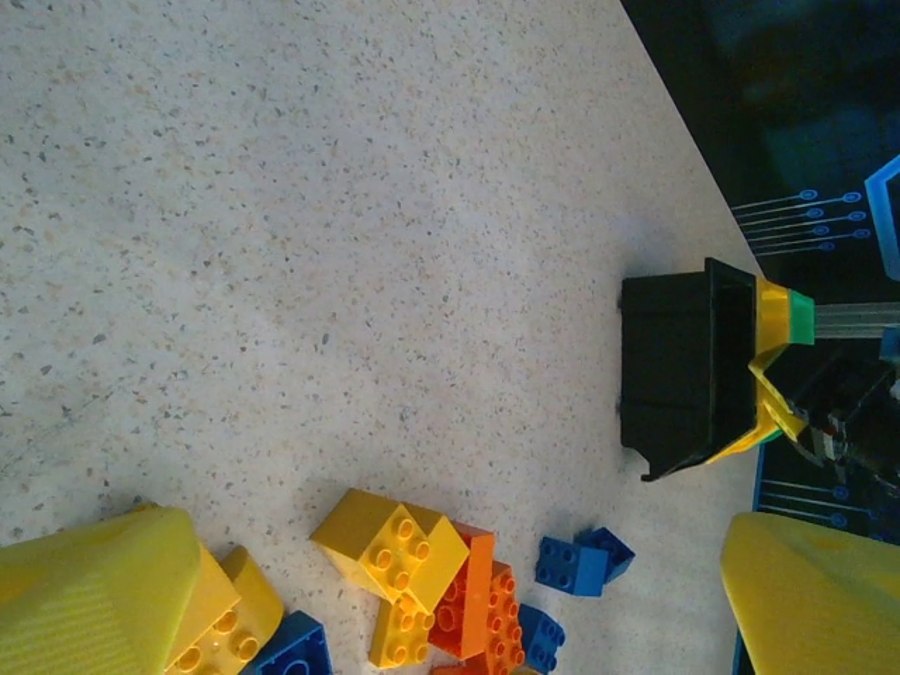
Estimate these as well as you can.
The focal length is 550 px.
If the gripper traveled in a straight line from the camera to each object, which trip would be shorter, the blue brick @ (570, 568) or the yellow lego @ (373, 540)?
the yellow lego
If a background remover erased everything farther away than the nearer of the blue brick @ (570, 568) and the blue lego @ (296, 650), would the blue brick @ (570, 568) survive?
no
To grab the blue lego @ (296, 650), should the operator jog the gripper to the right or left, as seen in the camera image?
left
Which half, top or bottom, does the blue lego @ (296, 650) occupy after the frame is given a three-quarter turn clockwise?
bottom
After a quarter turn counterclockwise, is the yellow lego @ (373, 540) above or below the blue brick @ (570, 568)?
below
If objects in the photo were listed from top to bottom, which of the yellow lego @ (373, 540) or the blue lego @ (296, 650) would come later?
the blue lego
